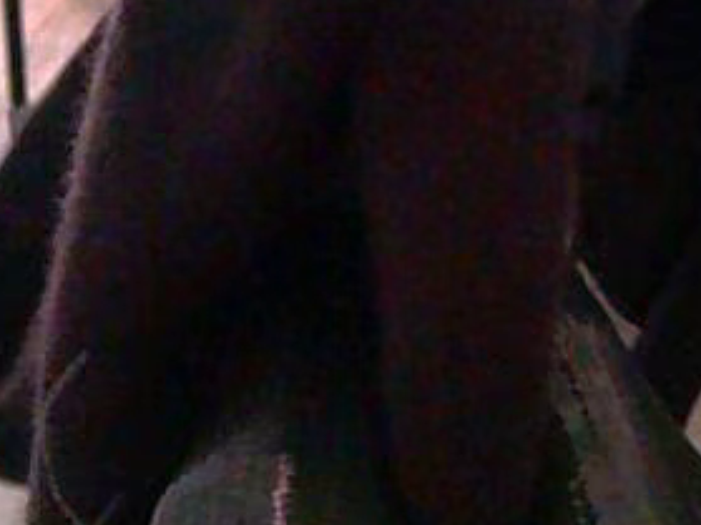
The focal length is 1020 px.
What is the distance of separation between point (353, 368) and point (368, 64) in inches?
0.76

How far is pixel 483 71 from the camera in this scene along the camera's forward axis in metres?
0.059

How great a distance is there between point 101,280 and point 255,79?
0.69 inches

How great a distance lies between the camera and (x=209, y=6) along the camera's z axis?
0.209ft

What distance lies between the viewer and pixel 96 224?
68mm

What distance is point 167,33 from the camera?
0.064 metres

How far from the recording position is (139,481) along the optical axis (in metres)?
0.076

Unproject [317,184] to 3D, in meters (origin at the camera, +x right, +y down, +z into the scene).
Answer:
(-0.002, -0.005, 0.068)

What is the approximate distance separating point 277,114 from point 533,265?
19 mm

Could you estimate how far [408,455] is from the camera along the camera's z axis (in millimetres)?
61

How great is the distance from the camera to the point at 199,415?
2.86 inches

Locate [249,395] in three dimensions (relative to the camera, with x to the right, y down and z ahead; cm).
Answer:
(-0.6, 0.8, 6.5)

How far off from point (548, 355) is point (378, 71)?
0.020 meters

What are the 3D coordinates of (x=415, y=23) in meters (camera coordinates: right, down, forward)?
(0.004, -0.014, 0.061)

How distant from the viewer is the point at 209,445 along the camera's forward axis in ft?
0.207

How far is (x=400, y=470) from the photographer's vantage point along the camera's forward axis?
0.201 feet

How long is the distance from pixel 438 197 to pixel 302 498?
0.019 m
